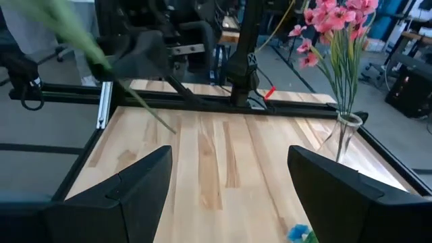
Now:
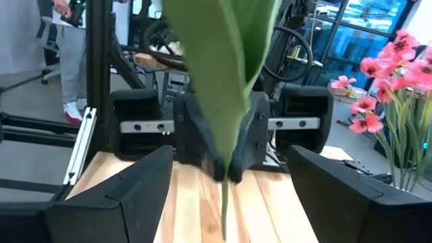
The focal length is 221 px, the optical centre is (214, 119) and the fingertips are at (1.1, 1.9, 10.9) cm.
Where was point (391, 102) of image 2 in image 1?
[330, 42]
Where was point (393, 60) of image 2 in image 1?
[321, 9]
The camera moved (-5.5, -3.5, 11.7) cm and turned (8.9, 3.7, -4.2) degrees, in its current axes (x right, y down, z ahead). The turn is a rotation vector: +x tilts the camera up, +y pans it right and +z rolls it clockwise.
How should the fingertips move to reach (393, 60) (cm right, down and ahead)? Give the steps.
Same point in image 1: (321, 9)
Lens distortion: small
Without the rotation = (321, 9) rotated by (-8.9, -3.7, 4.2) degrees = (304, 58)
Disparity in x = 304 − 393 = -89 px
Pixels from centre = 304 − 214 = 90 px
Depth = (focal length × move right − pixels from centre × move ahead) ÷ disparity = (221 × (-5.5) − 90 × 11.7) ÷ (-89) = (-1215.5 − 1053) ÷ (-89) = -2268.5 ÷ (-89) = 25.5 cm
Right of the camera ≈ 20.9 cm
Down from the camera ≈ -6.9 cm
From the fingertips = (right, down, depth) − fingertips = (20.9, -6.9, 25.5) − (1.1, 1.9, 10.9) = (19.8, -8.8, 14.6) cm
Between the fingers? no
